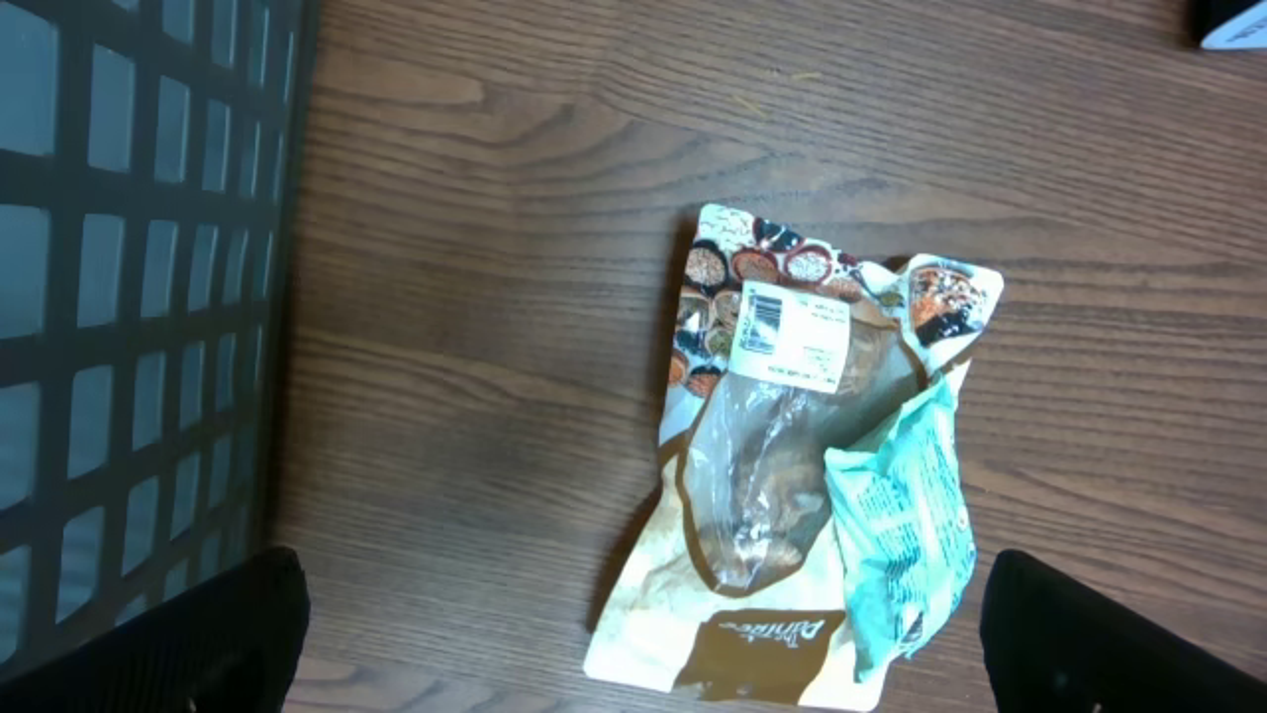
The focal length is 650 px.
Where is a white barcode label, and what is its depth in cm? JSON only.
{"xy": [788, 349], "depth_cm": 27.5}
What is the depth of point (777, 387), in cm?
28.0
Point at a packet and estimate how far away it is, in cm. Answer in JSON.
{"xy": [798, 571], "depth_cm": 29.3}
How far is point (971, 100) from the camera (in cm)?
29.4
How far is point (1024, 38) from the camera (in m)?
0.291
